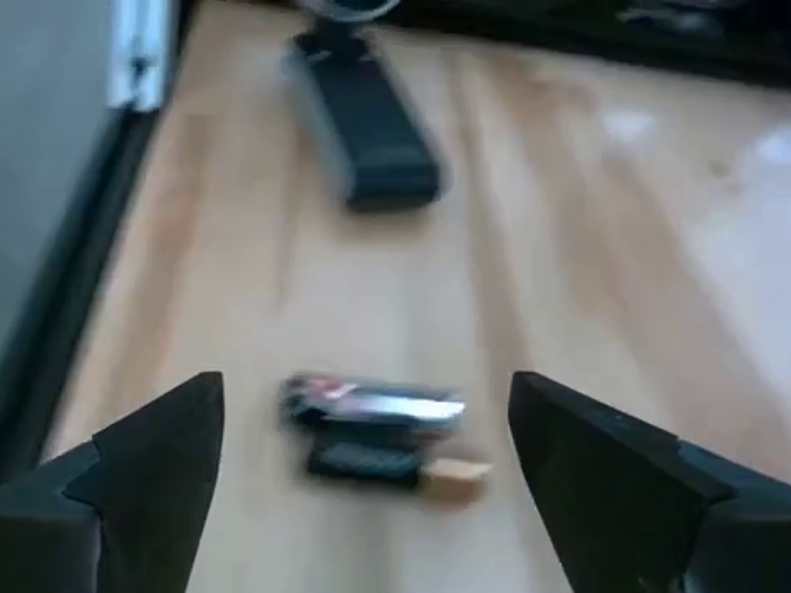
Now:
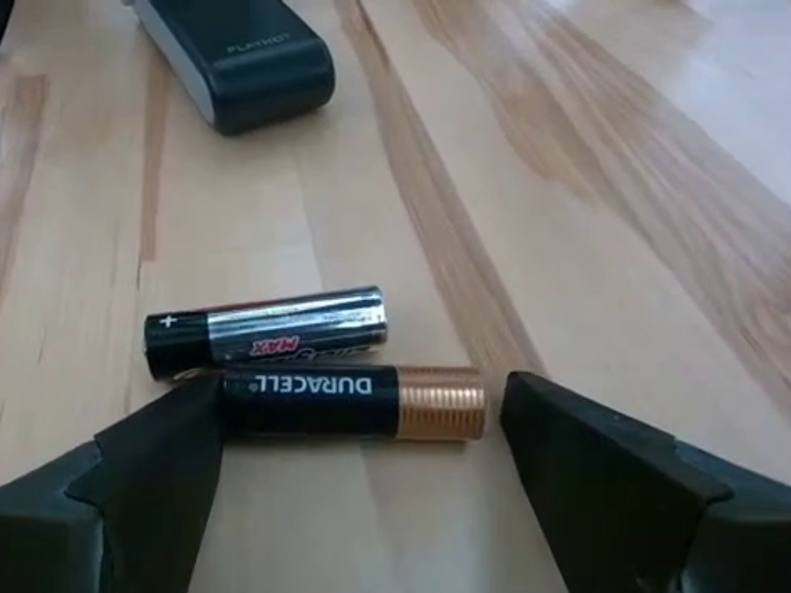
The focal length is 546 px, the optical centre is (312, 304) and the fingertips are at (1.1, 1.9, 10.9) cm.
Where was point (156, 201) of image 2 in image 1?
[290, 258]
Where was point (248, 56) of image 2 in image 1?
[385, 161]
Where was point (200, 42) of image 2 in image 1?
[348, 139]
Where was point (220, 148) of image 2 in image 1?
[344, 221]
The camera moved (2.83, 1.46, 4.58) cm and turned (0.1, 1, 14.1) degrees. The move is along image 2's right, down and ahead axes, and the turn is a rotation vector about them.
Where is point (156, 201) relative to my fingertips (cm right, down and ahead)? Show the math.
Same point in image 1: (290, 258)
Lens distortion: small
Corrected for the turn = (290, 258) rotated by (-0.1, -1, -14.1) degrees = (270, 267)
Disparity in x = 270 − 156 = 114 px
Pixels from centre = 270 − 312 = -42 px
Depth = (focal length × move right − pixels from centre × move ahead) ÷ disparity = (546 × 2.83 − (-42) × 4.58) ÷ 114 = (1545.18 − (-192.36)) ÷ 114 = 1737.54 ÷ 114 = 15.2 cm
Right of the camera = (x − centre x) × depth ÷ focal length = (156 − 312) × 15.2 ÷ 546 = -4.3 cm
Down from the camera = (y − centre y) × depth ÷ focal length = (201 − 304) × 15.2 ÷ 546 = -2.9 cm
Offset = (right, down, depth) − fingertips = (-4.3, -2.9, 15.2) − (1.1, 1.9, 10.9) = (-5.4, -4.8, 4.3) cm
Between the fingers? no
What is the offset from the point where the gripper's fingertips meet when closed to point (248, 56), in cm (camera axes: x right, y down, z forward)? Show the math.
Same point in image 1: (385, 161)
Lens distortion: small
Corrected for the turn = (385, 161) rotated by (-0.1, -1, -14.1) degrees = (339, 150)
Disparity in y = 150 − 56 = 94 px
Pixels from centre = 150 − 304 = -154 px
Depth = (focal length × move down − pixels from centre × move ahead) ÷ disparity = (546 × 1.46 − (-154) × 4.58) ÷ 94 = (797.16 − (-705.32)) ÷ 94 = 1502.48 ÷ 94 = 16.0 cm
Right of the camera = (x − centre x) × depth ÷ focal length = (248 − 312) × 16.0 ÷ 546 = -1.9 cm
Down from the camera = (y − centre y) × depth ÷ focal length = (56 − 304) × 16.0 ÷ 546 = -7.3 cm
Offset = (right, down, depth) − fingertips = (-1.9, -7.3, 16.0) − (1.1, 1.9, 10.9) = (-3.0, -9.2, 5.1) cm
Between the fingers? no
